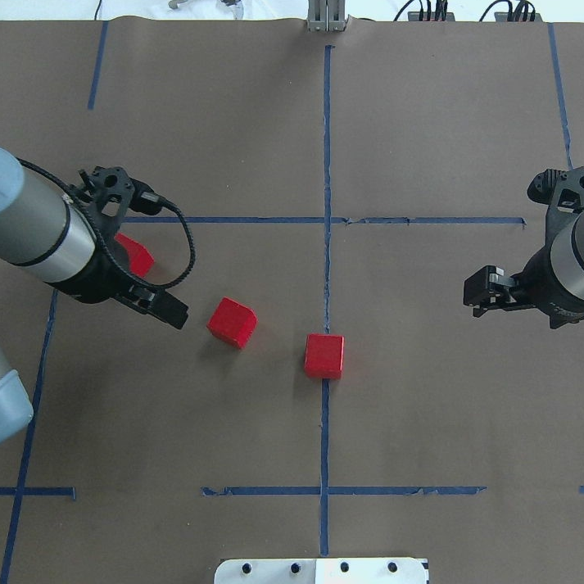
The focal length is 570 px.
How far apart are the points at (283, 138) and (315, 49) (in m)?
0.20
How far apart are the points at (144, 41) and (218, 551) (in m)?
0.85
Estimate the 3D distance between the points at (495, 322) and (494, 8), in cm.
69.9
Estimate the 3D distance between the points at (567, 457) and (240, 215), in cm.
59.1
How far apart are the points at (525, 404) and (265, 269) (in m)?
0.42
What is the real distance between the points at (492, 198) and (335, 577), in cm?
59.4
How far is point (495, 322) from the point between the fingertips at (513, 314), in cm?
17.4
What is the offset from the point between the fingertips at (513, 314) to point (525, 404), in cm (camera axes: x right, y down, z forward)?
5.5, 13.0, 12.8
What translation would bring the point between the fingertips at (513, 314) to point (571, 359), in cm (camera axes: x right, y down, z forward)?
12.8, 7.1, 15.1
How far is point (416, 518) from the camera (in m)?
0.74
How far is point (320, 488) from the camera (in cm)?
75.8
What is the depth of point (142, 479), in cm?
76.0
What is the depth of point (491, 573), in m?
0.72
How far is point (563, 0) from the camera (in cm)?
120.1
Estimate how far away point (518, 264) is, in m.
0.87
